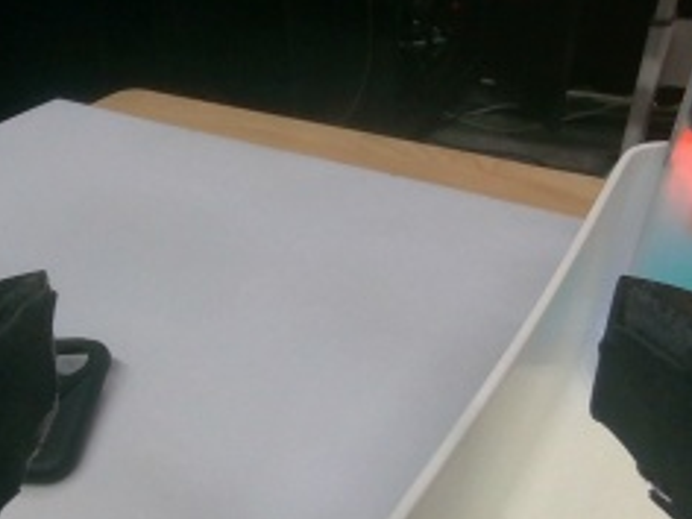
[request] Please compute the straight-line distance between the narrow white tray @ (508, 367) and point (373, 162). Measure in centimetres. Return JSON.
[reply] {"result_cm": 37}
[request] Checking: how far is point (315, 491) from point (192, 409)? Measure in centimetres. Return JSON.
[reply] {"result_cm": 7}
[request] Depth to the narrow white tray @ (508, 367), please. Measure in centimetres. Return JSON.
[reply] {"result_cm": 18}
